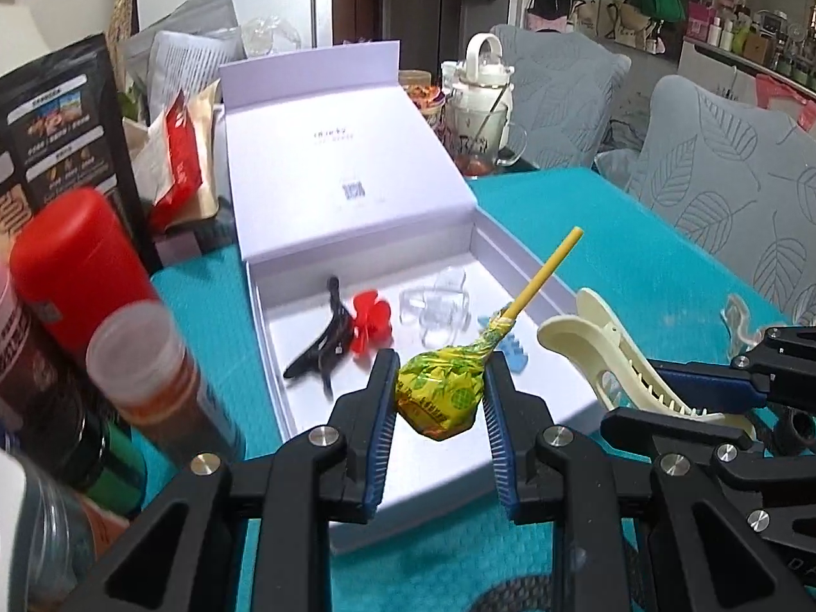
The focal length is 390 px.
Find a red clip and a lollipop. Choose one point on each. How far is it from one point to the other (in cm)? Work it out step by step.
Red clip: at (371, 322), depth ≈ 28.7 cm
Lollipop: at (438, 394), depth ≈ 10.0 cm
Offset in the image plane ≈ 5.0 cm
Depth offset = 28.7 − 10.0 = 18.7 cm
Total distance = √(offset in the image plane² + depth offset²) = √(5.0² + 18.7²) = 19.4 cm
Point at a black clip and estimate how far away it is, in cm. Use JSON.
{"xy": [323, 348], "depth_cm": 27.4}
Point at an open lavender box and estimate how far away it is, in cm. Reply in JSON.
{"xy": [310, 402], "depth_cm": 25.8}
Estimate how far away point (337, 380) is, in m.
0.276
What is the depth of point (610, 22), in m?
1.901
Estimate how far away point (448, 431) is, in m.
0.100
